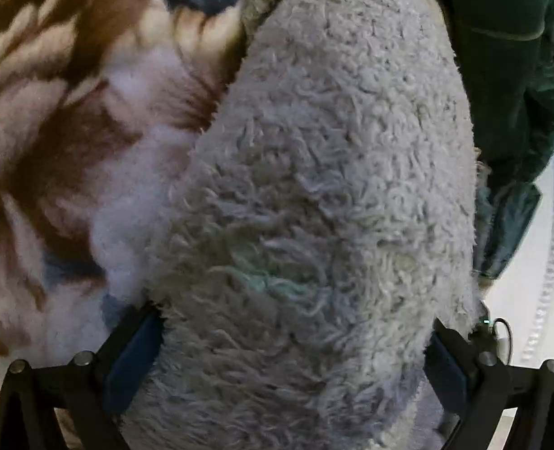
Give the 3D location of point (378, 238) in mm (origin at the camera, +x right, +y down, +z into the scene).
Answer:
(29, 4, 74)

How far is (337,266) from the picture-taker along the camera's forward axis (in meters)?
0.073

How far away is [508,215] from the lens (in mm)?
485

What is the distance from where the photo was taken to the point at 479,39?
292 millimetres

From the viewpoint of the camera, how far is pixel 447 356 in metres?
0.069

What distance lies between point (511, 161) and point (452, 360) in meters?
0.692

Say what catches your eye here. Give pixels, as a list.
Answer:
- flower-patterned blanket [35,101]
- dark green garment [509,25]
- grey fleece pants [319,192]

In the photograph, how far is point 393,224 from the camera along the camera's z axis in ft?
0.246

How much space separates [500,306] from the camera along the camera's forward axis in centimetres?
61.3

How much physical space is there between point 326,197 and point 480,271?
664 mm

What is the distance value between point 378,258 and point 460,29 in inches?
20.00

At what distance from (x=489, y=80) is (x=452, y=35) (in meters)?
0.113

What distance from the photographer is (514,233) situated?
1.549ft

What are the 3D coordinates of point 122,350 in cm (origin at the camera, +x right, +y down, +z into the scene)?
(-5.0, 4.0, 7.1)

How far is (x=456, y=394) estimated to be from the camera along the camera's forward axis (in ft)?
0.198
